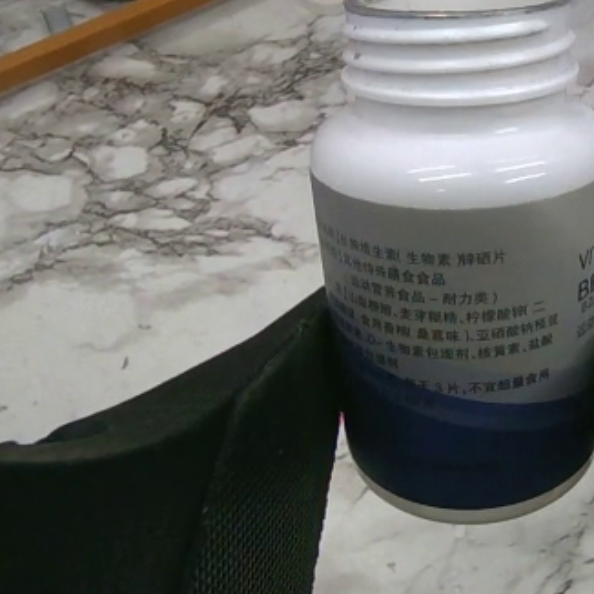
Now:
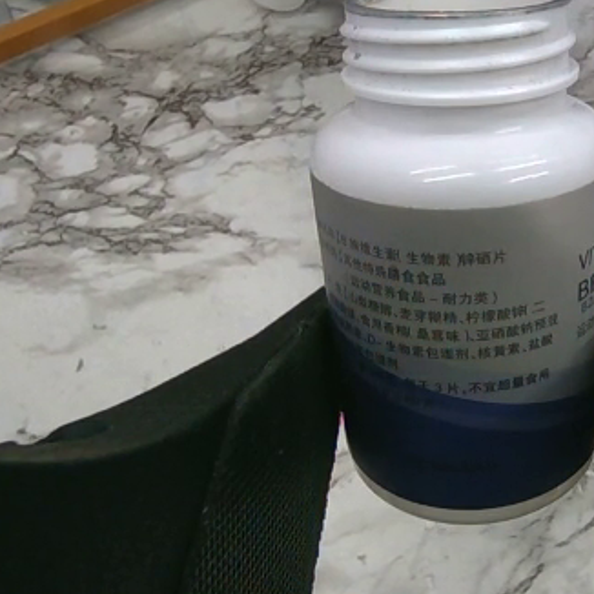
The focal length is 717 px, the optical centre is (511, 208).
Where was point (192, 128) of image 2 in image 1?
[238, 133]
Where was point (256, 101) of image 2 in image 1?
[300, 107]
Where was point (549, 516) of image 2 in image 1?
[579, 532]
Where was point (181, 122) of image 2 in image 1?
[227, 127]
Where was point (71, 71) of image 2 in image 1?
[125, 76]
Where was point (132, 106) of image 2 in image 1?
[181, 111]
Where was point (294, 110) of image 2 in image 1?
hidden
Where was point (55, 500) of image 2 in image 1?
on the gripper
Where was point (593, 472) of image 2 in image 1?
out of view
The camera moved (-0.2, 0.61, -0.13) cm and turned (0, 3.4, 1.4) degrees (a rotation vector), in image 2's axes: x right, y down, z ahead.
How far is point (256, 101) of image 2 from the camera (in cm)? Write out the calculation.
In image 1: (300, 107)
Lens distortion: small
Without the rotation = (300, 107) rotated by (0, -3.4, -1.4) degrees = (250, 111)
Shift in y = 111 - 101 = 10 px
Pixels from centre = 111 - 208 = -97 px
Depth = (focal length · move down - pixels from centre · move ahead) / shift = (717 · 0.61 - (-97) · (-0.13)) / 10 = (437.37 - 12.61) / 10 = 424.76 / 10 = 42.5 cm
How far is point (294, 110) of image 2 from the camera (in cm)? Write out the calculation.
In image 1: hidden, so can't triangulate
Estimated depth ≈ 43.0 cm
